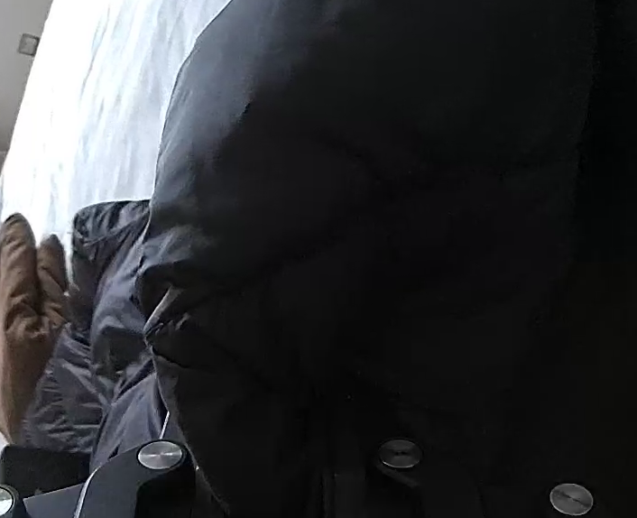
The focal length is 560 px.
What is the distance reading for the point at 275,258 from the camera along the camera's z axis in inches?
3.33

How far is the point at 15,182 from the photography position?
1.075 metres

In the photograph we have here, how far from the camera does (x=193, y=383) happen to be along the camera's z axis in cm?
8.3

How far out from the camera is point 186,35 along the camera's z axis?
0.539 m

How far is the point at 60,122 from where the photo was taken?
33.92 inches

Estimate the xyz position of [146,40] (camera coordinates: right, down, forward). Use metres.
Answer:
(-0.210, -0.266, 0.618)

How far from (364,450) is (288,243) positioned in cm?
3.5

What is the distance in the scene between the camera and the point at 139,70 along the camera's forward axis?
62.3 centimetres

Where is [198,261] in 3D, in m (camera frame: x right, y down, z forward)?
(-0.018, 0.000, 0.083)

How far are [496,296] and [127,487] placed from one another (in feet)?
0.259

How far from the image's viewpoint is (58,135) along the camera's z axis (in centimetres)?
86.2

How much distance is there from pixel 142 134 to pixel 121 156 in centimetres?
5.6

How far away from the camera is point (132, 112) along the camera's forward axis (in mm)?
621

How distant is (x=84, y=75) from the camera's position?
2.600 feet

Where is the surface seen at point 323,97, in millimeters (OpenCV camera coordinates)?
(1, -26, 86)

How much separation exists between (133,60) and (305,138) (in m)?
0.645
